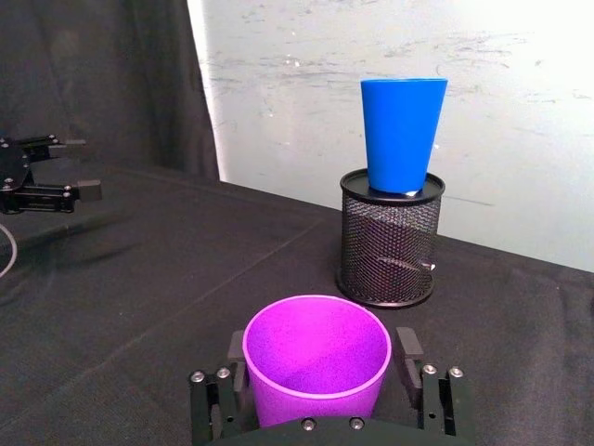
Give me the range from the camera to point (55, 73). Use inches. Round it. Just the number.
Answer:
29
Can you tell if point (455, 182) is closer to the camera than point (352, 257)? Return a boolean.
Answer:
false
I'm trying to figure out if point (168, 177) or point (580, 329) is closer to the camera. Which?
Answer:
point (580, 329)
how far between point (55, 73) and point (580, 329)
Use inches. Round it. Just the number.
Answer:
36
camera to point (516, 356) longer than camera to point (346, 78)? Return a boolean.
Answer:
false
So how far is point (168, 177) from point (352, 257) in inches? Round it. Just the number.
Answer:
19
